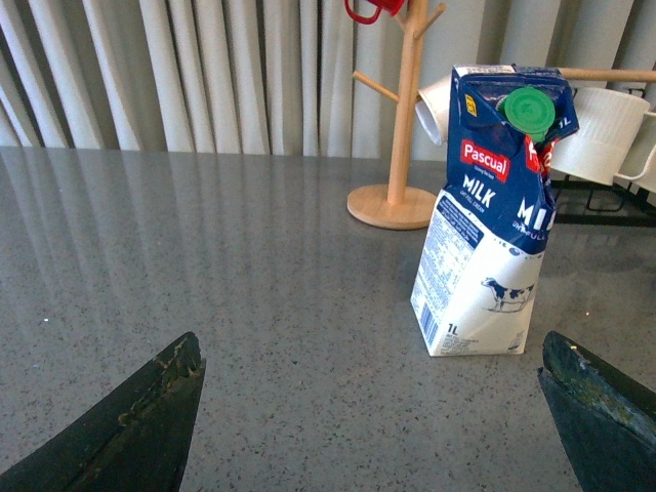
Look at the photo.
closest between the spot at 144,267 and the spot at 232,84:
spot at 144,267
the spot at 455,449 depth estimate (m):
0.240
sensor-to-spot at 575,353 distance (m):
0.087
